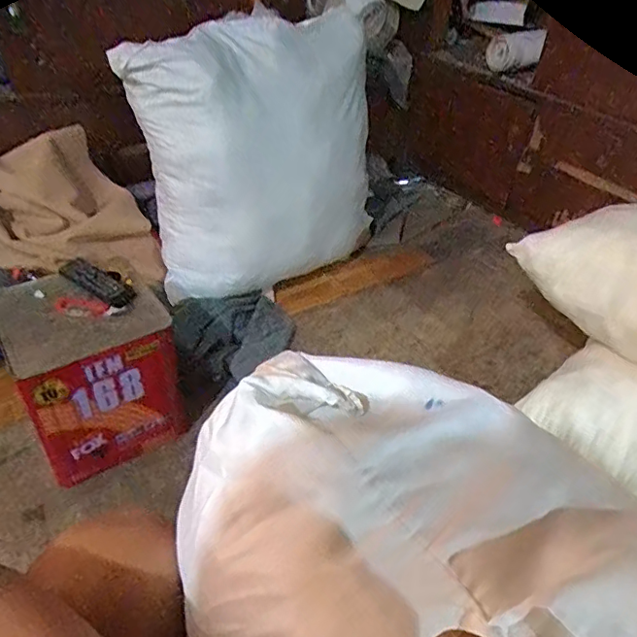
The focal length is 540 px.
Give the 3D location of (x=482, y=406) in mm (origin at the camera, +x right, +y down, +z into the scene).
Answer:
(102, 55, 337)

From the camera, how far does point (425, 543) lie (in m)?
0.252

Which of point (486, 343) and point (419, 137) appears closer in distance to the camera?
point (486, 343)

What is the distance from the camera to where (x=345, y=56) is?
1.193 m

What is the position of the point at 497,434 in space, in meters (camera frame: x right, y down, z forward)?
(0.107, 0.069, 0.321)

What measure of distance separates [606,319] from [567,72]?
832mm

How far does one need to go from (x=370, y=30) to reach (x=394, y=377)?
1560 mm

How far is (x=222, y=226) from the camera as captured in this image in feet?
3.847

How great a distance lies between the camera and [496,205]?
5.471 ft

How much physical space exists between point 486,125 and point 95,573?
162.8 cm

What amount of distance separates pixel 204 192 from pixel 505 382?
2.449 feet

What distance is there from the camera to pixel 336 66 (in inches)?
46.49

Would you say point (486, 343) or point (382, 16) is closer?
point (486, 343)

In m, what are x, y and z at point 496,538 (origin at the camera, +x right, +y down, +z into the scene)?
(0.086, 0.107, 0.261)

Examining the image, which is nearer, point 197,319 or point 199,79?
point 199,79

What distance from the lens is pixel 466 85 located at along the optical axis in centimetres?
167.3

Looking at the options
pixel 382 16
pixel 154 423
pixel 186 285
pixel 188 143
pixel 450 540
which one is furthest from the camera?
pixel 382 16

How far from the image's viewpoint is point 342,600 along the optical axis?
23.7 cm

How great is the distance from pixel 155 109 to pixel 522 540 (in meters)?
0.987

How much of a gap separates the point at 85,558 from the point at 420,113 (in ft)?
5.629

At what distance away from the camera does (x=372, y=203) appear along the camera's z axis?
1694 millimetres

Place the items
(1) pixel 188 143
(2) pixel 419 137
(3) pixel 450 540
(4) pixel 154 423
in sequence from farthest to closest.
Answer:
(2) pixel 419 137
(1) pixel 188 143
(4) pixel 154 423
(3) pixel 450 540

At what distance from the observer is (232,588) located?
27.1 cm
